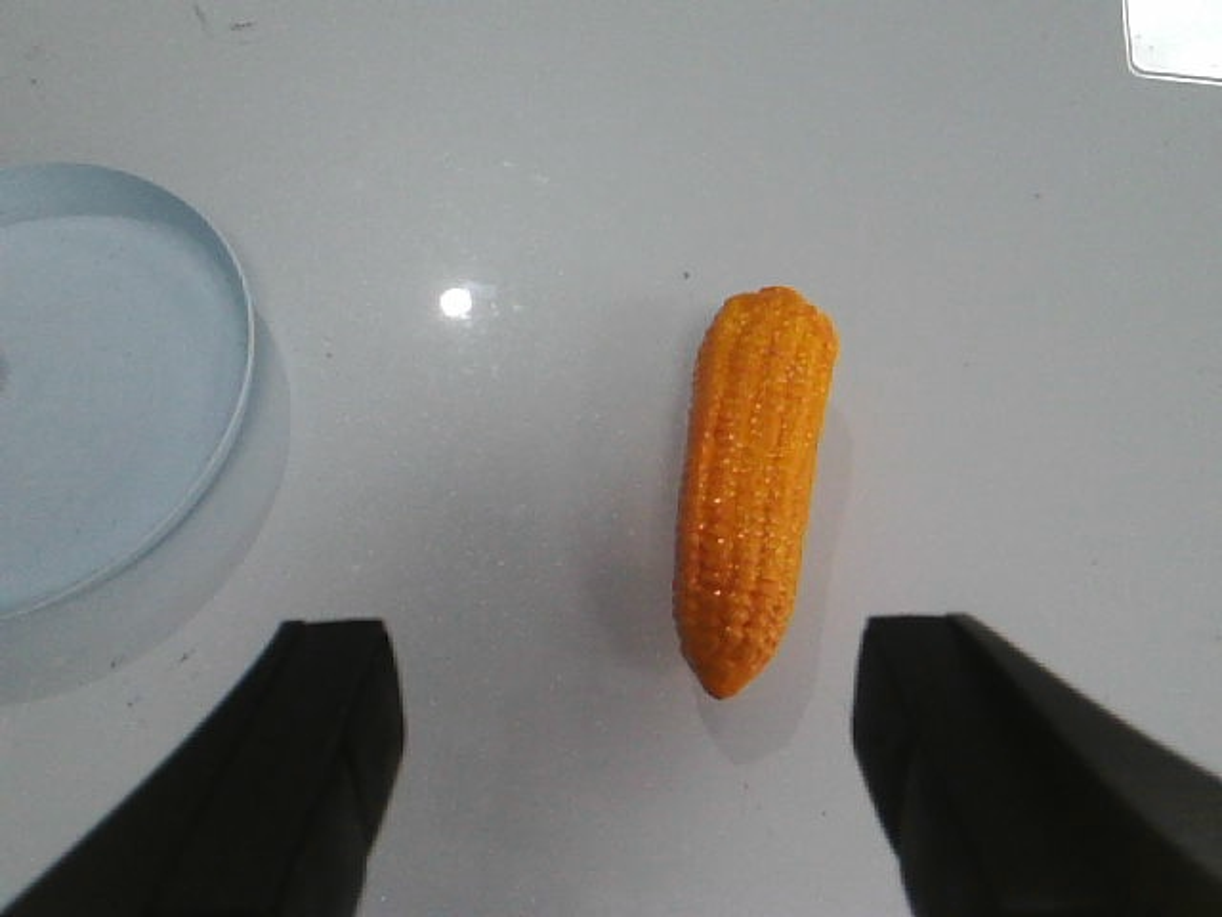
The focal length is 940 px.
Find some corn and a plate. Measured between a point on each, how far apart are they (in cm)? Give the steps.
Corn: pixel (770, 344), depth: about 30.8 cm
Plate: pixel (125, 297), depth: about 36.8 cm
Difference in the image plane: about 24.2 cm
Depth difference = 36.8 - 30.8 = 6.0 cm
Straight-line distance = sqrt(difference in the image plane^2 + depth difference^2) = sqrt(24.2^2 + 6.0^2) = 24.9 cm
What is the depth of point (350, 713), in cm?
9.3
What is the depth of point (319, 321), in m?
0.363
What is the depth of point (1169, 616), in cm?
31.3
